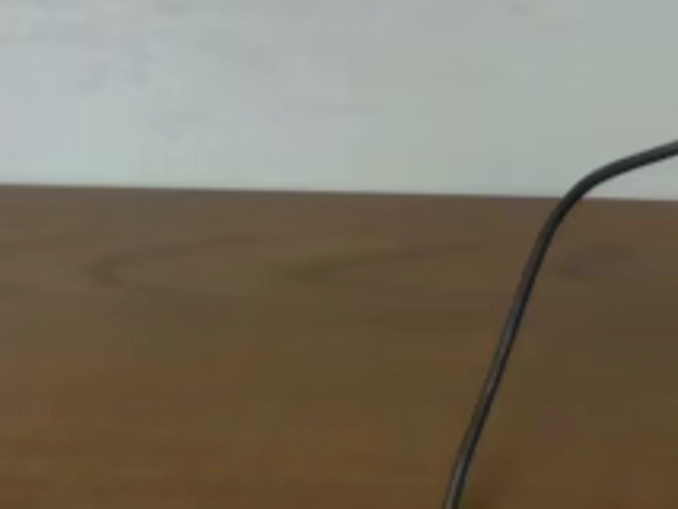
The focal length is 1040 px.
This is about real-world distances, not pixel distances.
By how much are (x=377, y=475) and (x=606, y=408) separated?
0.320ft

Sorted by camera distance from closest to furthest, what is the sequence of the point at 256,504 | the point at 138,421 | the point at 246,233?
the point at 256,504
the point at 138,421
the point at 246,233

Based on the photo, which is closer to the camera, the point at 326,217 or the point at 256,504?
the point at 256,504

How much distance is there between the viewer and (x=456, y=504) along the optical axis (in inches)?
13.82

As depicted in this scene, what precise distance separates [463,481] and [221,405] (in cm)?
12.5

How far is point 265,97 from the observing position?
24.55 inches

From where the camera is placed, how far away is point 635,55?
0.566m

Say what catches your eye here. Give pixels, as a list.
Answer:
- cable (459,481)

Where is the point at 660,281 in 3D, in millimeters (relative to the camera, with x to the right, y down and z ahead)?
(159, 12, 498)

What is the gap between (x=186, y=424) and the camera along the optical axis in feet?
1.415

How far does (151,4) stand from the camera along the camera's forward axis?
614 mm

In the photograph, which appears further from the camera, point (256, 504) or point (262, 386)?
point (262, 386)

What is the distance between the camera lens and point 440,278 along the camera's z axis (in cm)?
52.5

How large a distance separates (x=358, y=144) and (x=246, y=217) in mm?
77

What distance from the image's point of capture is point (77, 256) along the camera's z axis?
58.5cm

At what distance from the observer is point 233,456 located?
0.409 metres

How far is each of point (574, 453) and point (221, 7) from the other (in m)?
0.339

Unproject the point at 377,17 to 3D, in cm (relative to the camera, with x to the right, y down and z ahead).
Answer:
(2.4, -12.9, 59.0)
